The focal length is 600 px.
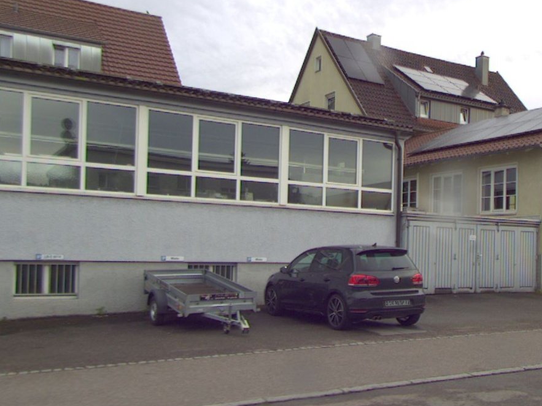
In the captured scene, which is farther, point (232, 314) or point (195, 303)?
point (232, 314)

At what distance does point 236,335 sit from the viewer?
962 centimetres

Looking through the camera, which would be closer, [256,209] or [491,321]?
[491,321]

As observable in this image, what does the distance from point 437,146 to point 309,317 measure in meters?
13.4

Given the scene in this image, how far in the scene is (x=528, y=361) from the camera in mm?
7984

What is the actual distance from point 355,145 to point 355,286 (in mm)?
6212

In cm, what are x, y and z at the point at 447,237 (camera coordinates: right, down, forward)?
(496, 93, 1661)

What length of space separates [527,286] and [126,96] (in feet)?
41.9

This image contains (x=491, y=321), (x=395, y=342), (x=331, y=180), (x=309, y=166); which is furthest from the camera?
(x=309, y=166)

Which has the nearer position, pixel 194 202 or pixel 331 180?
pixel 194 202

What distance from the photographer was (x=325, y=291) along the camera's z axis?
1087cm

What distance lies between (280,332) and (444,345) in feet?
8.82

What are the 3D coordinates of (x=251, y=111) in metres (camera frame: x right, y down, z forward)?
(-0.41, -2.04, 14.25)

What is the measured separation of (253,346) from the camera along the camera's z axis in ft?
28.0

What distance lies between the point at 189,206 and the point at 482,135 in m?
11.9

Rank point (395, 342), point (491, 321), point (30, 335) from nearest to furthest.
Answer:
point (395, 342) < point (30, 335) < point (491, 321)

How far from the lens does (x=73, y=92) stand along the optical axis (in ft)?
41.6

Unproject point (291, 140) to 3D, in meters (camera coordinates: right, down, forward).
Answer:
(0.60, -1.71, 17.47)

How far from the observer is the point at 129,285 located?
12976mm

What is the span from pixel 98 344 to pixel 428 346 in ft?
15.8

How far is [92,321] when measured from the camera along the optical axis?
38.4 feet

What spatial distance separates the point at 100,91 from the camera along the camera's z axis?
12.9 m

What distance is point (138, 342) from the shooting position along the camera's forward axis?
29.9ft
